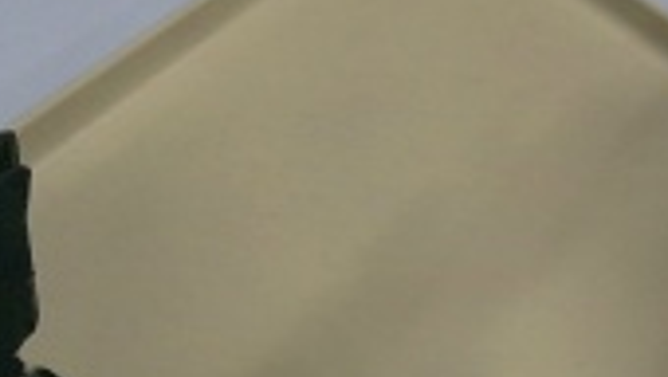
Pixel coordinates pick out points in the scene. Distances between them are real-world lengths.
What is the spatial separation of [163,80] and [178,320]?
74mm

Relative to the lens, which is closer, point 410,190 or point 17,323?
point 17,323

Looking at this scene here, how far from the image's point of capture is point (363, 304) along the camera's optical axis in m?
0.227

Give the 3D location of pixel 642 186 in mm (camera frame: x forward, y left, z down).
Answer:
(271, -99, -1)

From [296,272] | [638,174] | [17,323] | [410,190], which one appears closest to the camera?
[17,323]

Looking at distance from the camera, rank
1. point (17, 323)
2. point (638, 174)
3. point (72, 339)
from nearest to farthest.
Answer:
1. point (17, 323)
2. point (72, 339)
3. point (638, 174)

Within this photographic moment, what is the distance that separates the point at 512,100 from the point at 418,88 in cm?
3.3

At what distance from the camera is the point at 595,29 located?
304mm

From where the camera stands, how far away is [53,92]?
241mm

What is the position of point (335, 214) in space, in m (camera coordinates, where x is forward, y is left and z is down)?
(0.240, -0.001, 0.007)

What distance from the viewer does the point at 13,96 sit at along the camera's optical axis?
0.238m

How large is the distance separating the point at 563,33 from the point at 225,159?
5.31 inches

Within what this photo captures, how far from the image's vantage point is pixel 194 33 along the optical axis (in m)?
0.256

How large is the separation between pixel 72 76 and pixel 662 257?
0.601ft

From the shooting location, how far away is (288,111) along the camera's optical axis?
25.4cm

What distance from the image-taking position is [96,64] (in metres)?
0.234

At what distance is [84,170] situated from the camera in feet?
0.750

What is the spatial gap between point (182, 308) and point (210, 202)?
0.102 feet

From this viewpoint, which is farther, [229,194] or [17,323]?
[229,194]

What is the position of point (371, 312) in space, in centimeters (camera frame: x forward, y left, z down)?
(22.7, -1.0, 3.2)

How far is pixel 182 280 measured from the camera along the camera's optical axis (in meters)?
0.219

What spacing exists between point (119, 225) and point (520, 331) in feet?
0.364

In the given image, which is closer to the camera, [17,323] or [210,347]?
[17,323]
